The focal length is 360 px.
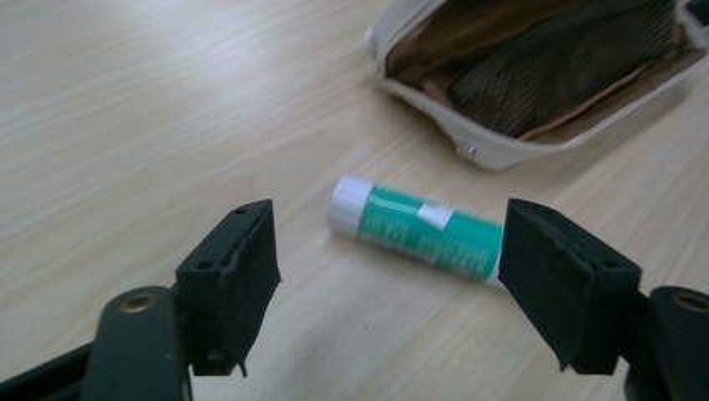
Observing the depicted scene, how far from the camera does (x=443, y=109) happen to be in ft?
0.571

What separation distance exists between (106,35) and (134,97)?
0.071 meters

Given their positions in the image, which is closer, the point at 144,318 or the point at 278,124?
the point at 144,318

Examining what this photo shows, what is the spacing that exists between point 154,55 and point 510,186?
0.235 metres

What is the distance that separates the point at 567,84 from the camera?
212mm

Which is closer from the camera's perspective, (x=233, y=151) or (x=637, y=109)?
(x=233, y=151)

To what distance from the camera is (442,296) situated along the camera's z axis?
0.526 ft

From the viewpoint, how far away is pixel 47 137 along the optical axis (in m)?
0.195

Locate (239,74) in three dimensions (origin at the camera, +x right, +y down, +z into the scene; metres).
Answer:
(-0.073, -0.080, 0.229)

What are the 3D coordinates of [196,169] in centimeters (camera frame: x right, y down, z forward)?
(-8.2, -1.6, 18.9)

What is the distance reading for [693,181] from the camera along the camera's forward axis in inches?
7.95

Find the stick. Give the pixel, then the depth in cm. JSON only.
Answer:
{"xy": [418, 231], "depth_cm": 15.1}

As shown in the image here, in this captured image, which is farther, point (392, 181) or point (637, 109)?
point (637, 109)

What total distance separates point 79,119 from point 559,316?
245 millimetres

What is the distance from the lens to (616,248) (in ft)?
0.580

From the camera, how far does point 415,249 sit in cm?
15.5

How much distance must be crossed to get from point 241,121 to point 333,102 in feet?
0.181

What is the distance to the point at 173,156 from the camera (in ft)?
0.631
